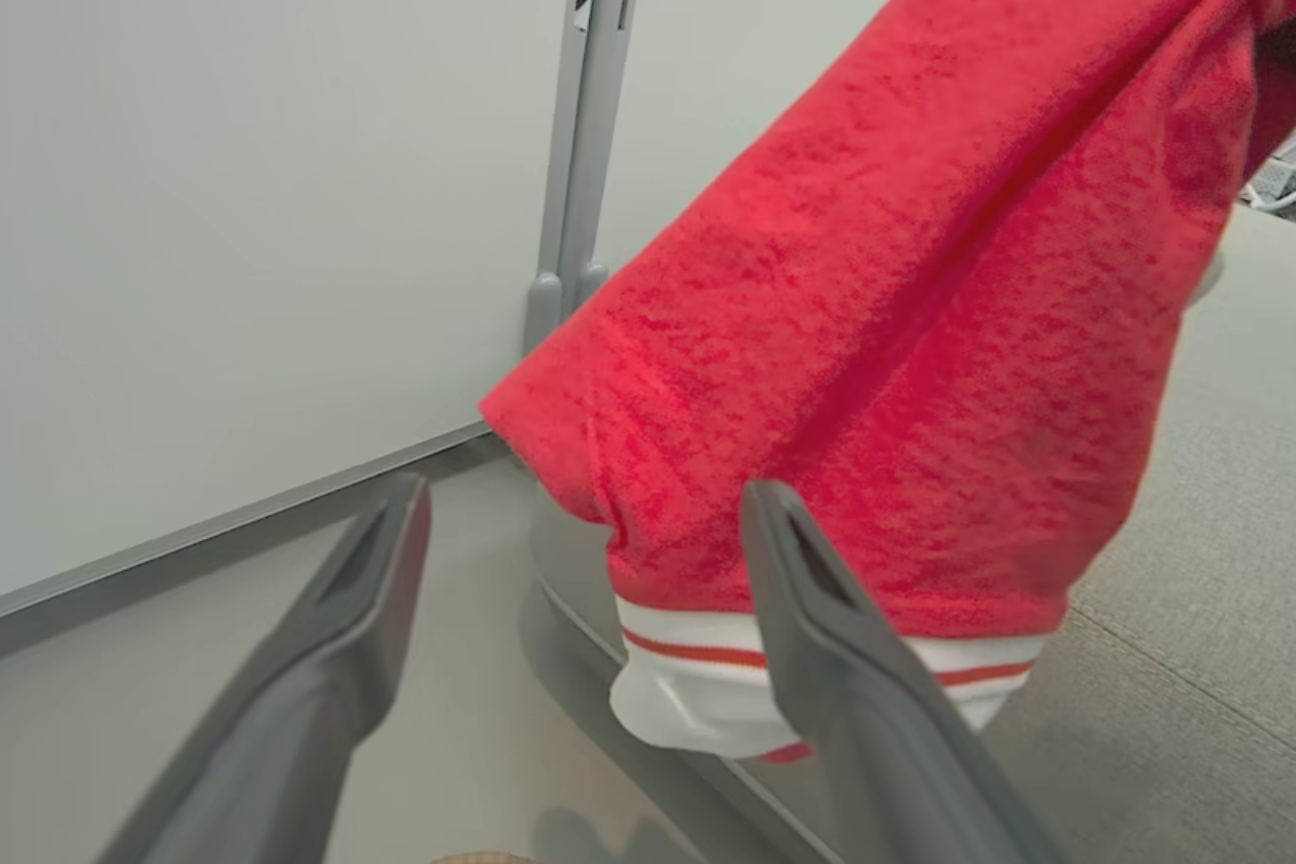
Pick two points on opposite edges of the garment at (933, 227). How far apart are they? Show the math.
True span ≈ 9.9 cm
Opposite edges: (803, 96), (1150, 446)
Apparent span = √((1150 − 803)² + (446 − 96)²) = 493 px
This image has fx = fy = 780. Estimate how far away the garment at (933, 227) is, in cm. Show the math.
Distance = focal length × true span ÷ apparent span = 780 × 9.9 ÷ 493 = 15.7 cm
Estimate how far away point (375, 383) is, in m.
0.716
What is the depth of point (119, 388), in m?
0.553
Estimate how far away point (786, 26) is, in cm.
85.5
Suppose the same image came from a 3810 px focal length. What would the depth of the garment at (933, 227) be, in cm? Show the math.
Distance = focal length × true span ÷ apparent span = 3810 × 9.9 ÷ 493 = 76.5 cm
